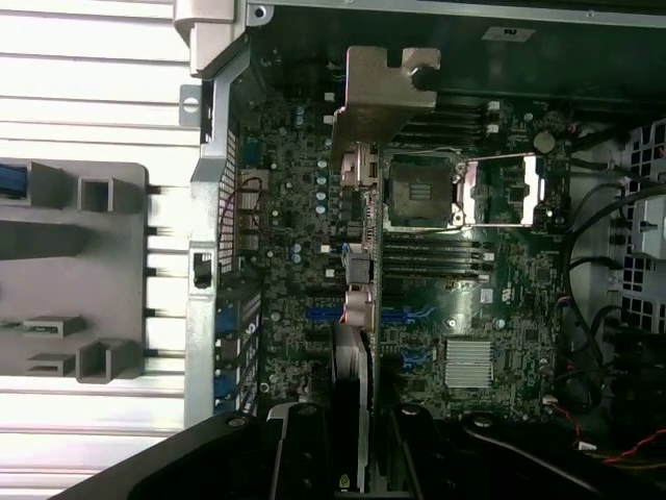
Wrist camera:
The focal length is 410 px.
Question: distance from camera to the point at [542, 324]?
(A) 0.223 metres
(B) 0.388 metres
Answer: (B)

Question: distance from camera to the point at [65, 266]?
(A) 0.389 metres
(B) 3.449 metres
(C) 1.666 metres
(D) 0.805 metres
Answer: (A)

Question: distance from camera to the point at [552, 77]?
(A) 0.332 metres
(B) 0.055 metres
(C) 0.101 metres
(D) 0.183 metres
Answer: (A)

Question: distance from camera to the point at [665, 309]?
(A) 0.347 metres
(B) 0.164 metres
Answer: (A)

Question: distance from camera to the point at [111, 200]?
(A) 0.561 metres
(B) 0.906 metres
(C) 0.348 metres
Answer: (C)

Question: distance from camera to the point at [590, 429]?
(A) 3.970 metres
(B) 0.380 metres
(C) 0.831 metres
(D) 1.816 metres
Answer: (B)

